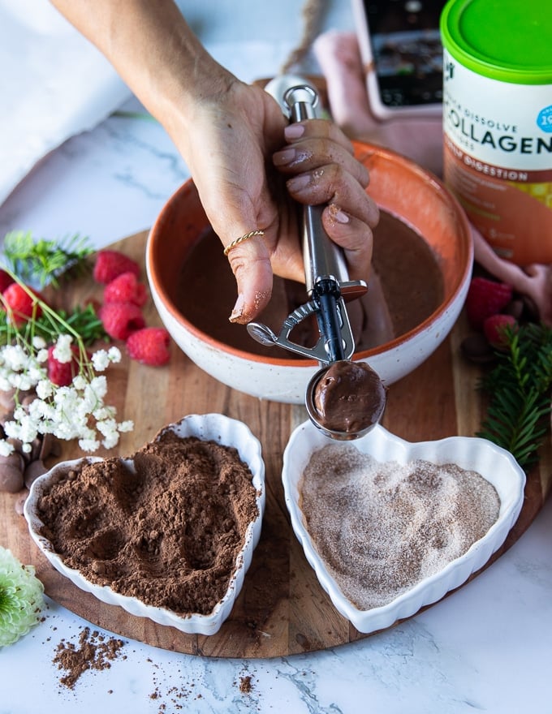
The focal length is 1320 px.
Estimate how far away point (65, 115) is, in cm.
94.4
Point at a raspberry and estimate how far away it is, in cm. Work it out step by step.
Pixel: (485, 299)
Endpoints: (468, 320), (501, 282)
Size in pixels = √((501 - 468)² + (320 - 282)²) = 50 px
Actual size ≈ 3.0 cm
Distance = focal length · actual size / size in pixels = 1320 · 3.0 / 50 = 79.2 cm
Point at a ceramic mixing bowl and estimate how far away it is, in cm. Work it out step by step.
Pixel: (285, 369)
Endpoints: (161, 318), (470, 245)
Size in pixels = √((470 - 161)² + (318 - 245)²) = 318 px
Actual size ≈ 18.5 cm
Distance = focal length · actual size / size in pixels = 1320 · 18.5 / 318 = 76.8 cm
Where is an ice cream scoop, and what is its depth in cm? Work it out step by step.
Pixel: (328, 294)
Endpoints: (294, 78), (345, 438)
Size in pixels = √((345 - 294)² + (438 - 78)²) = 364 px
Actual size ≈ 18.1 cm
Distance = focal length · actual size / size in pixels = 1320 · 18.1 / 364 = 65.6 cm
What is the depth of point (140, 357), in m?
0.792
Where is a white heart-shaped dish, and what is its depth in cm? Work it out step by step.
Pixel: (404, 454)
Endpoints: (292, 526), (523, 500)
Size in pixels = √((523 - 292)² + (526 - 500)²) = 232 px
Actual size ≈ 12.2 cm
Distance = focal length · actual size / size in pixels = 1320 · 12.2 / 232 = 69.4 cm
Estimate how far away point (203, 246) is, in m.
0.813
